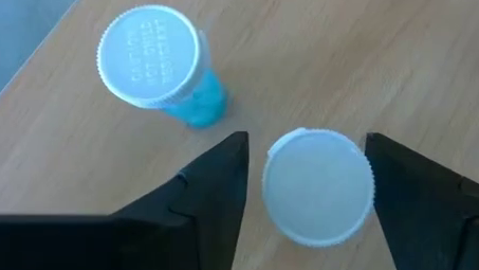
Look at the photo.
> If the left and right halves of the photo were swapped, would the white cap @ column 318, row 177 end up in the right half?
No
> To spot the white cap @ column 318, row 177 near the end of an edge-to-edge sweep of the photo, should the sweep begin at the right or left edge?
Left
